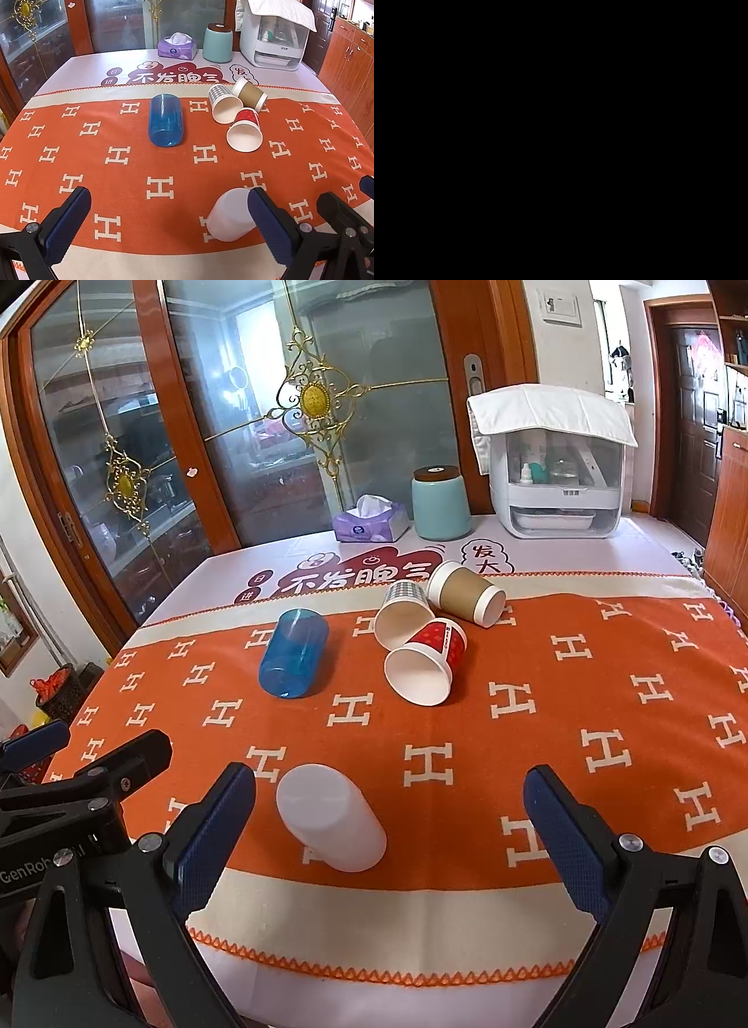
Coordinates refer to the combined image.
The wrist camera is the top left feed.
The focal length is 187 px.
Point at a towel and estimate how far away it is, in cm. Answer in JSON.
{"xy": [281, 7], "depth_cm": 46.0}
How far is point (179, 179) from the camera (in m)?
0.34
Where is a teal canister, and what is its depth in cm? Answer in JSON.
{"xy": [217, 43], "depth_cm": 60.9}
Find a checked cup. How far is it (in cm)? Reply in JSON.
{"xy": [224, 104], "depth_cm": 40.4}
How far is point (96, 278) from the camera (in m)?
0.21
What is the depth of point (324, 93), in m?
0.55
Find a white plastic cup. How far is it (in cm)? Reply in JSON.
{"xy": [230, 217], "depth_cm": 19.8}
